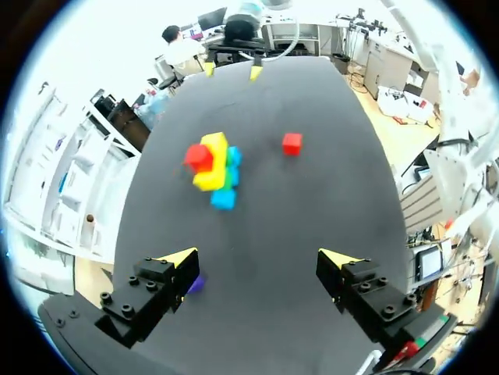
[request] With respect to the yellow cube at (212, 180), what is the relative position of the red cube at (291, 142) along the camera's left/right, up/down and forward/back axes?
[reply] right: 129 millimetres / up: 76 millimetres / forward: 72 millimetres
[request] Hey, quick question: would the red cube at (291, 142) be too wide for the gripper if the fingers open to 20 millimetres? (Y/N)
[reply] Y
